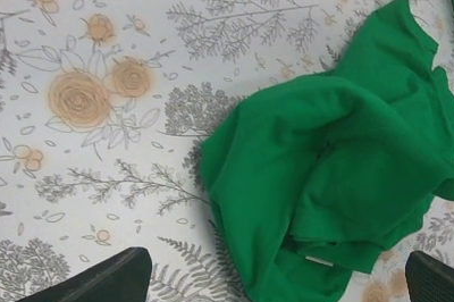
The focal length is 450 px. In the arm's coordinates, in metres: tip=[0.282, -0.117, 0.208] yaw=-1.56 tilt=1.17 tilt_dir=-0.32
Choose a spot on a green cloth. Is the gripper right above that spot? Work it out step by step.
Green cloth: at (328, 165)
Going straight down, the gripper lands at: (106, 269)
Gap right in the picture ≈ 0.132 m
Gap up in the picture ≈ 0.078 m
Picture right, in the arm's axes = (cos(yaw), sin(yaw)) = (cos(-1.56), sin(-1.56)) = (0.011, -1.000)
Picture up, in the arm's axes = (-sin(yaw), cos(yaw)) = (1.000, 0.011)
Move = gap right * picture right + gap up * picture up = 0.132 * (0.011, -1.000) + 0.078 * (1.000, 0.011) = (0.079, -0.131) m
Target = tip + move = (0.282, -0.117) + (0.079, -0.131) = (0.361, -0.248) m
Distance to move = sqrt(0.079^2 + (-0.131)^2) = 0.153 m
Lined up (within 0.02 m)? 0.153 >= 0.02, so no
